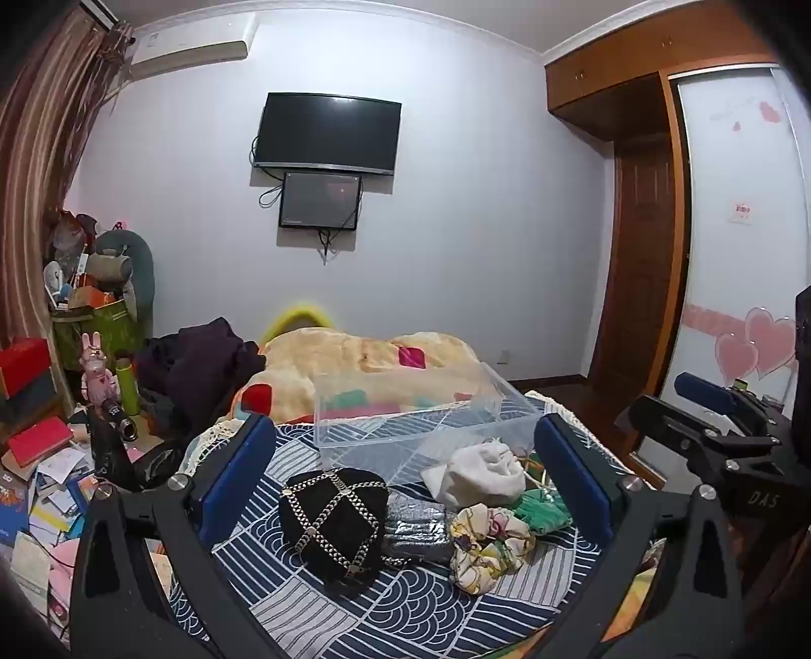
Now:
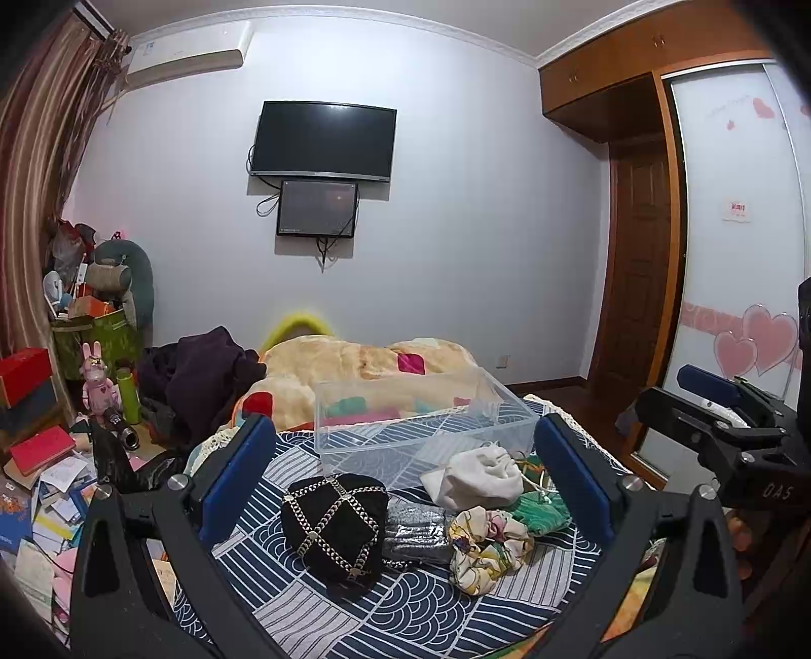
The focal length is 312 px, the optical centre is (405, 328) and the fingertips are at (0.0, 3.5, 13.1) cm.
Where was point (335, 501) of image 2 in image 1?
[334, 496]
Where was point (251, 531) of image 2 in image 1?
[248, 525]
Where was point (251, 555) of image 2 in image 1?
[247, 550]
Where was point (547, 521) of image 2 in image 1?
[549, 519]
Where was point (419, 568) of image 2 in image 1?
[419, 566]
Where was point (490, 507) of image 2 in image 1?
[492, 505]
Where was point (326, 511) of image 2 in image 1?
[324, 506]
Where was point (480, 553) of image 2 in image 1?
[481, 552]
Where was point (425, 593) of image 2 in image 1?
[424, 592]
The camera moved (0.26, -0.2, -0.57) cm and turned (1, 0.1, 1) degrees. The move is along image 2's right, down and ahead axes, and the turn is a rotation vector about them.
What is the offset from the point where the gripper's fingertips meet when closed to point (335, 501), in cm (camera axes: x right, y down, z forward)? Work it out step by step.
Same point in image 1: (334, 496)
Lens distortion: too large to triangulate
Estimated depth ≈ 24.1 cm
Right of the camera ≈ -6.3 cm
Down from the camera ≈ 15.4 cm
Offset = (right, down, depth) - fingertips = (-6.3, 15.4, 24.1) - (0.0, 3.5, 13.1) = (-6.3, 11.9, 11.0) cm
Between the fingers? no
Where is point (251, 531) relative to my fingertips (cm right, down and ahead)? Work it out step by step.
Same point in image 1: (248, 525)
Lens distortion: too large to triangulate
Estimated depth ≈ 24.0 cm
Right of the camera ≈ -15.9 cm
Down from the camera ≈ 20.9 cm
Offset = (right, down, depth) - fingertips = (-15.9, 20.9, 24.0) - (0.0, 3.5, 13.1) = (-15.9, 17.4, 10.9) cm
Between the fingers? no
